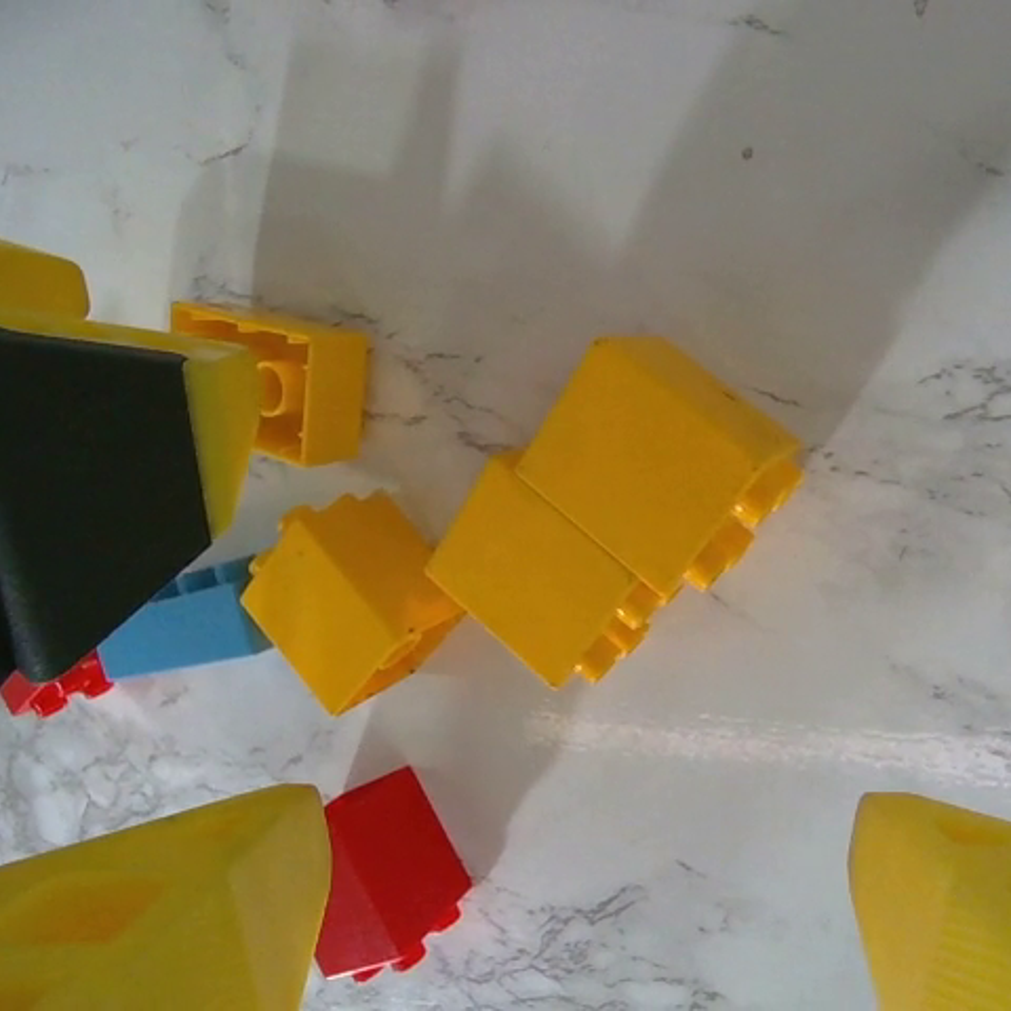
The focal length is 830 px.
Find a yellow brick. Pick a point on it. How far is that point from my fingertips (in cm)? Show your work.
Where the fingertips would meet: at (590, 832), depth ≈ 9.3 cm
Yellow brick: at (653, 458), depth ≈ 14.8 cm
Forward = object depth − fingertip depth = 14.8 − 9.3 = 5.5 cm
Right of the fingertips ≈ 1.2 cm
Down from the fingertips ≈ -4.6 cm
Total distance = √(forward² + right² + down²) = √(5.5² + 1.2² + (-4.6)²) = 7.3 cm
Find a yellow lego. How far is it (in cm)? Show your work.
Location: (344, 599)
Edge pixels: (280, 649), (421, 535)
Span in pixels = √((421 − 280)² + (649 − 535)²) = 181 px
True span ≈ 4.3 cm
Distance from the camera = focal length × true span ÷ span in pixels = 830 × 4.3 ÷ 181 = 19.7 cm
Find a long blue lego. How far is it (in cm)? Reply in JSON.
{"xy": [194, 622], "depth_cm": 21.2}
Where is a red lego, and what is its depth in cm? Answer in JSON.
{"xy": [401, 879], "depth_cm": 21.2}
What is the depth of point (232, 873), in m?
0.07
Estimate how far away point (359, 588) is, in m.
0.19
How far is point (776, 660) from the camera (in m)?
0.18
